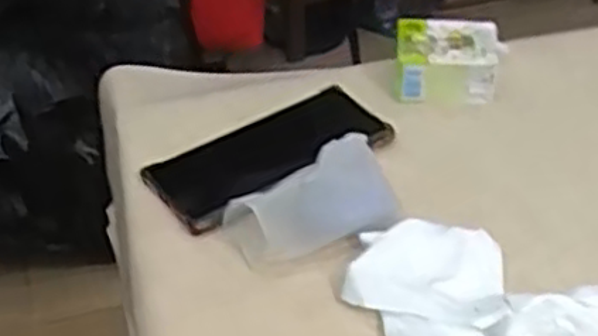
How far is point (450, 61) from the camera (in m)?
0.618
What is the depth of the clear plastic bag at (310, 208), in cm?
53.3
